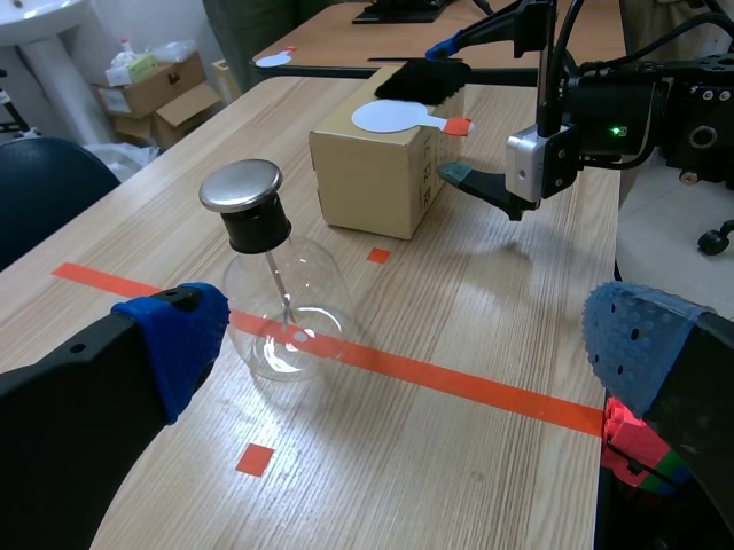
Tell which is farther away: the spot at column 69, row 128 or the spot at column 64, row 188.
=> the spot at column 69, row 128
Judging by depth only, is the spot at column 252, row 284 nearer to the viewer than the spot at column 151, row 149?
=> yep
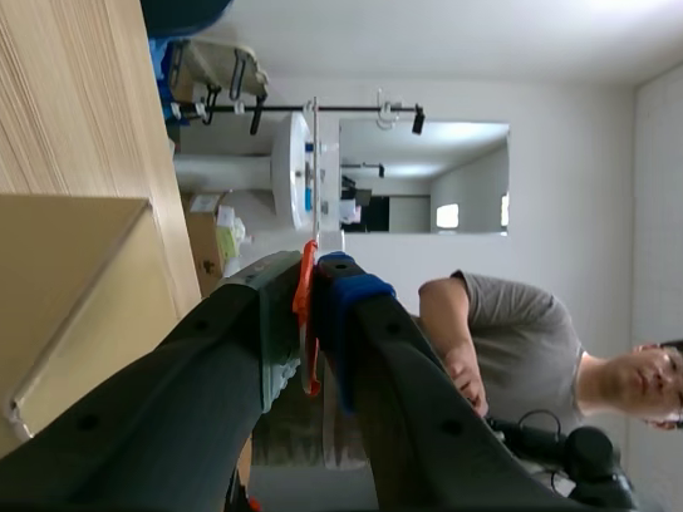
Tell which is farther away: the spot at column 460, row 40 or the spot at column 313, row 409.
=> the spot at column 460, row 40
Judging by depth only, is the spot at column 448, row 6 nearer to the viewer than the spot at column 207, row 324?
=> nope
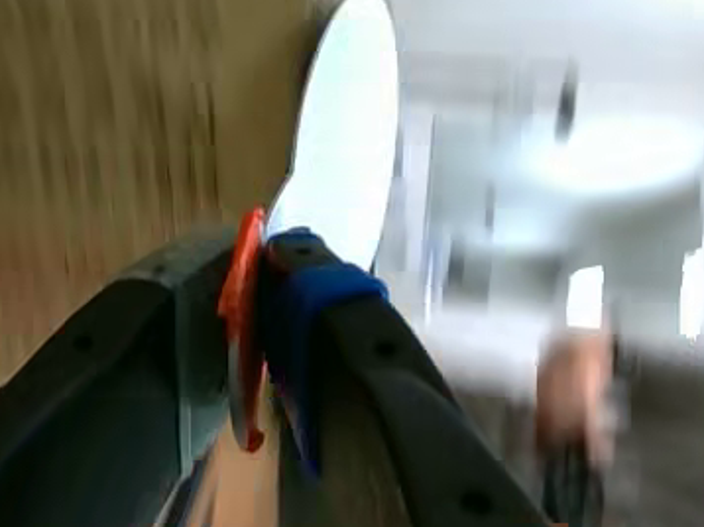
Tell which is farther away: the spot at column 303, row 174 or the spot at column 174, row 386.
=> the spot at column 303, row 174
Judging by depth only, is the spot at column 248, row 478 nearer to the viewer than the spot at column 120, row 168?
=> nope
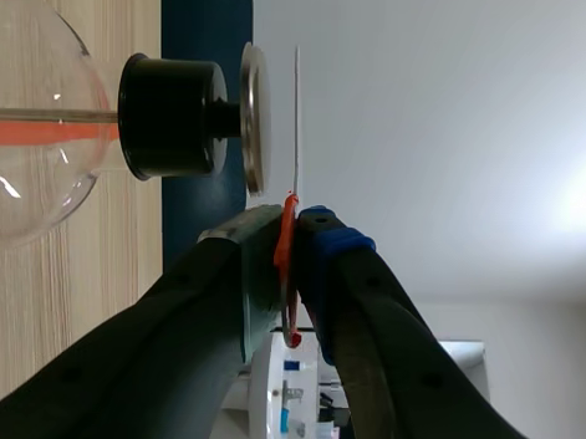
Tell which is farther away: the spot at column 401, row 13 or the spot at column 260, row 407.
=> the spot at column 260, row 407
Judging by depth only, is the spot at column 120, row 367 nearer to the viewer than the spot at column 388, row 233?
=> yep
